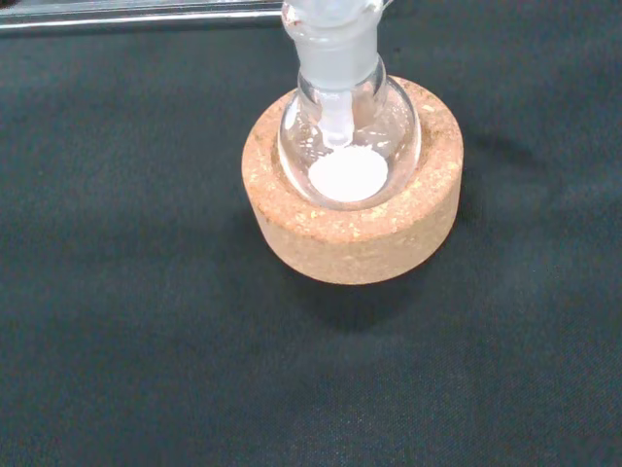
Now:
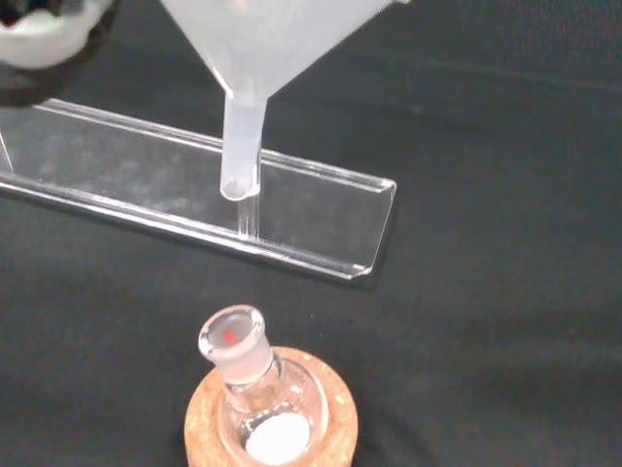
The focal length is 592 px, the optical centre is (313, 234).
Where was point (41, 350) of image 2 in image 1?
[57, 169]
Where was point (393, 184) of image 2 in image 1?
out of view
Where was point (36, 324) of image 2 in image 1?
[43, 145]
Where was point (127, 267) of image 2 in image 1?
[128, 63]
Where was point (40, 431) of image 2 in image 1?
[82, 248]
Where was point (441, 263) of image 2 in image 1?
out of view
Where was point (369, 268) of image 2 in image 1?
out of view
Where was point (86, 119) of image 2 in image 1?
out of view
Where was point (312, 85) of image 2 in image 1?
out of view
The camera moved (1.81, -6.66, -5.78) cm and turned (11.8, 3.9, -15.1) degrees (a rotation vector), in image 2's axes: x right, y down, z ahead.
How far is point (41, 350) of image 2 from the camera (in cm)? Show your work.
Match in image 1: (57, 169)
Lens distortion: small
With the camera's turn undone = (57, 169) rotated by (-11.8, -3.9, 15.1) degrees = (22, 219)
Shift in y = 219 - 350 = -131 px
Pixels from centre = 219 - 234 = -15 px
Depth = (focal length · move down - pixels from centre · move ahead) / shift = (592 · (-6.66) - (-15) · (-5.78)) / (-131) = (-3942.72 - 86.7) / (-131) = -4029.42 / (-131) = 30.8 cm
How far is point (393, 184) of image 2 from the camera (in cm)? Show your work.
Match in image 1: out of view, so can't triangulate
Depth ≈ 43.9 cm
